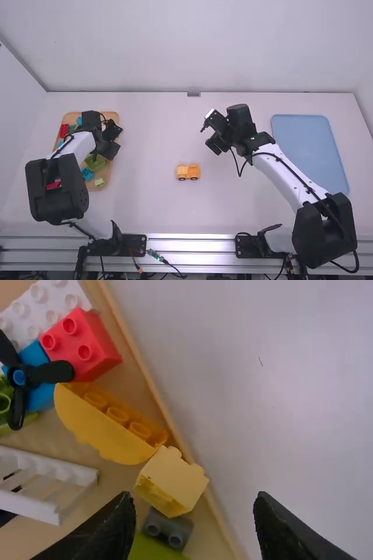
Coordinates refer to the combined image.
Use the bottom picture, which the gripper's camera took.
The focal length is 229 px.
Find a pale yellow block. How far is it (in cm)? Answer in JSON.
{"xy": [174, 481], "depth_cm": 11.8}
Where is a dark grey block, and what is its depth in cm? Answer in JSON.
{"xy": [167, 528], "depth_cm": 14.2}
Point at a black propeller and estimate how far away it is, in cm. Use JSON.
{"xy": [43, 374], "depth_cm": 12.7}
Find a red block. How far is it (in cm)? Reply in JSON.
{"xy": [82, 344], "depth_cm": 12.3}
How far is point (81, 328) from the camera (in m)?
0.124
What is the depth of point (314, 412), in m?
0.130
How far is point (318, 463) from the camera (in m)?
0.136
